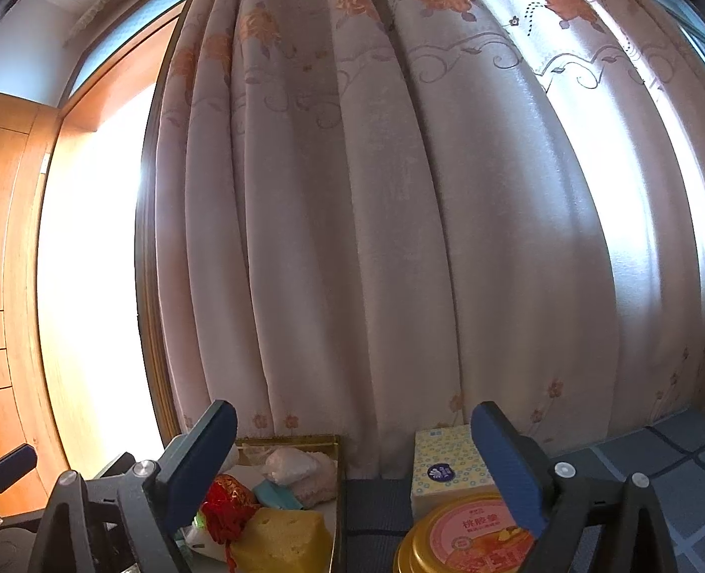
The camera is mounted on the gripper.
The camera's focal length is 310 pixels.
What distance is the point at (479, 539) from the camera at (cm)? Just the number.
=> 12.7
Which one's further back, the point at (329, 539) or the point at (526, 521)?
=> point at (329, 539)
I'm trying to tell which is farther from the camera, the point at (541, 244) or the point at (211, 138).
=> point at (211, 138)
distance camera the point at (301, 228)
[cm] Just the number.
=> 31.9
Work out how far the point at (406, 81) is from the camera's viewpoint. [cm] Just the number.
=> 31.3
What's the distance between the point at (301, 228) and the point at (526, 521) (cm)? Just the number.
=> 30.8
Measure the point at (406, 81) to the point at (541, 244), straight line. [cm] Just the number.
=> 24.6
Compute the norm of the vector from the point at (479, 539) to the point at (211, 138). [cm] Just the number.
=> 48.1
